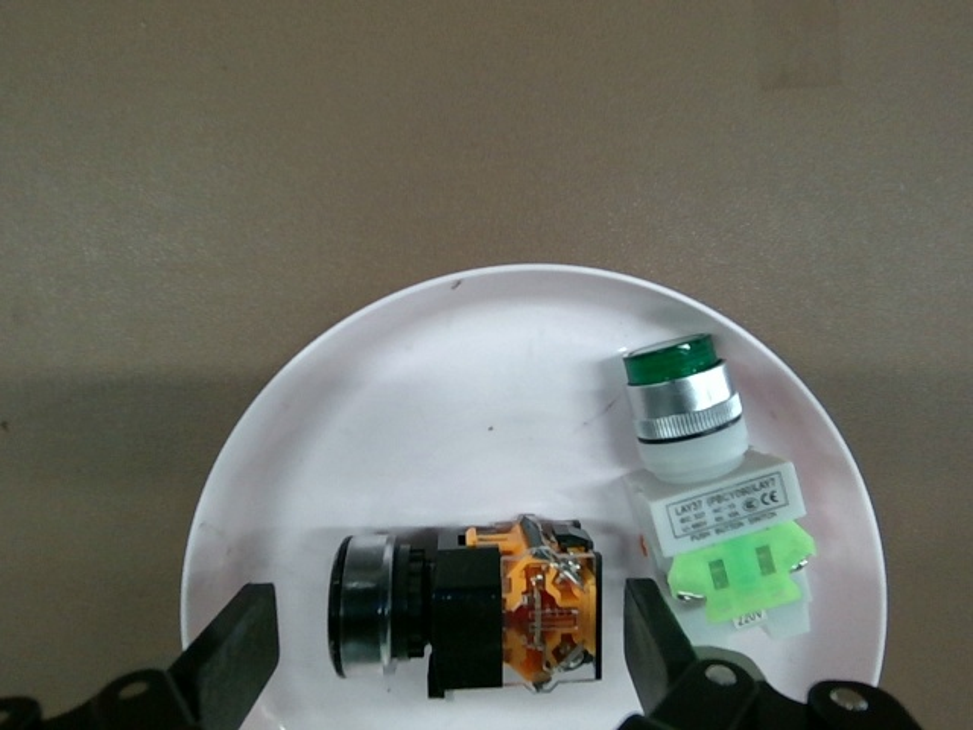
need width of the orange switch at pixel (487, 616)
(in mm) Approximately 39 mm.
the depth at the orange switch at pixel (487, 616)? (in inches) About 5.6 in from the camera.
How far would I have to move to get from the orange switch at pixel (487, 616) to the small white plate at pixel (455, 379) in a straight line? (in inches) That's roughly 2.5 in.
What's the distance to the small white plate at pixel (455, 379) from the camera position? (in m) The small white plate at pixel (455, 379) sits about 0.166 m away.
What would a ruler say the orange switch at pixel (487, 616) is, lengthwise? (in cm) close to 6.6 cm
